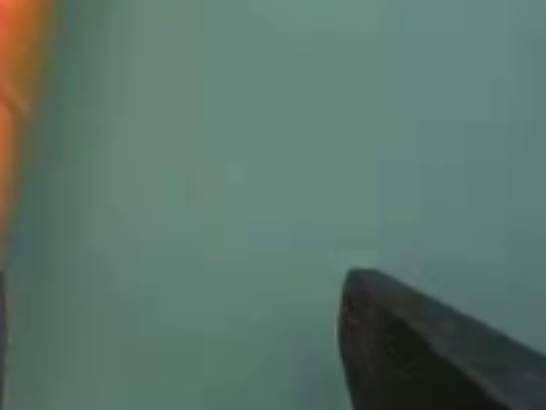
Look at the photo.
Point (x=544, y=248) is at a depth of 0.117 m.
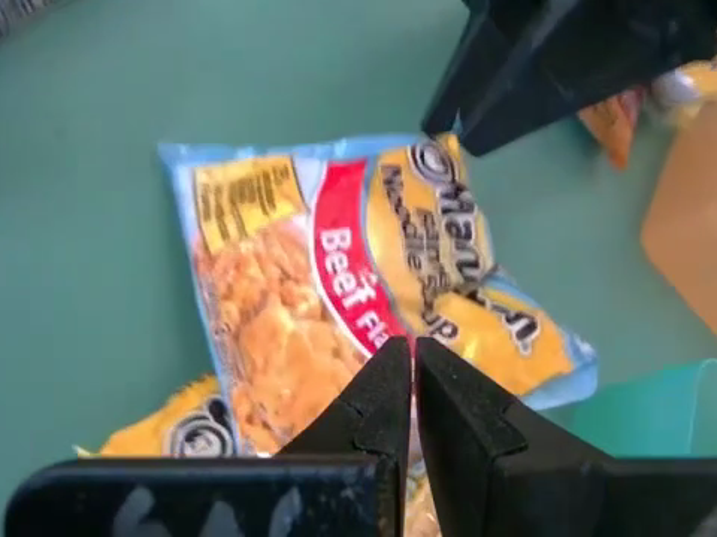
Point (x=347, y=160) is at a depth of 0.172 m.
